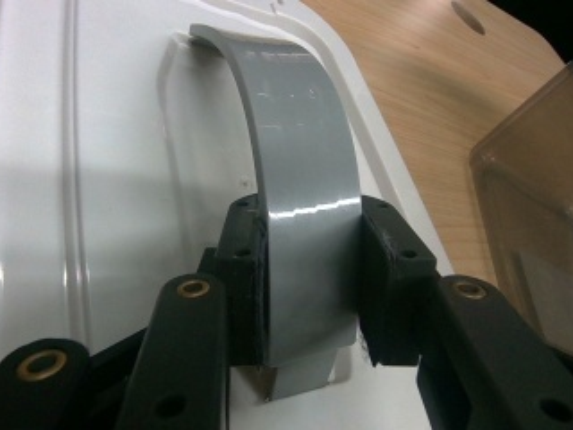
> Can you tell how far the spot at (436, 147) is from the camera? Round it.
23 centimetres
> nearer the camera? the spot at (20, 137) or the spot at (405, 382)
the spot at (20, 137)
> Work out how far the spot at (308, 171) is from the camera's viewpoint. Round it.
8 centimetres
